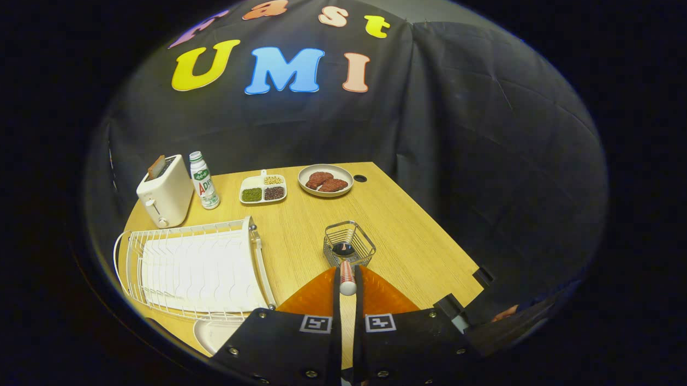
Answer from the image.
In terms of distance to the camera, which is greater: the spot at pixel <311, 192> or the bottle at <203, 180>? spot at pixel <311, 192>
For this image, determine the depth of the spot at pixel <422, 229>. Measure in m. 0.497
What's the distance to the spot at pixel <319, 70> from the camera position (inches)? 25.7
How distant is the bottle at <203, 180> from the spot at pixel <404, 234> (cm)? 58.5
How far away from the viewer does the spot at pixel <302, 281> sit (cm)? 31.7
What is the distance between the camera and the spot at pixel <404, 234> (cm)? 47.2
